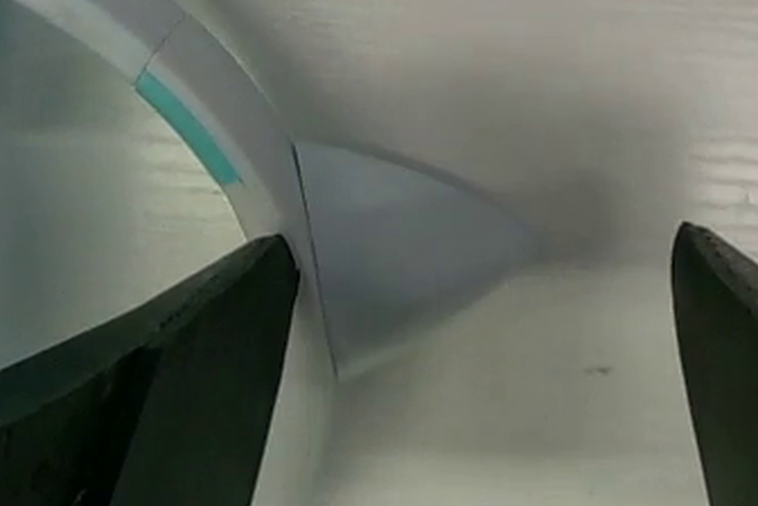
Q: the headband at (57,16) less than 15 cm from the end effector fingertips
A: Yes
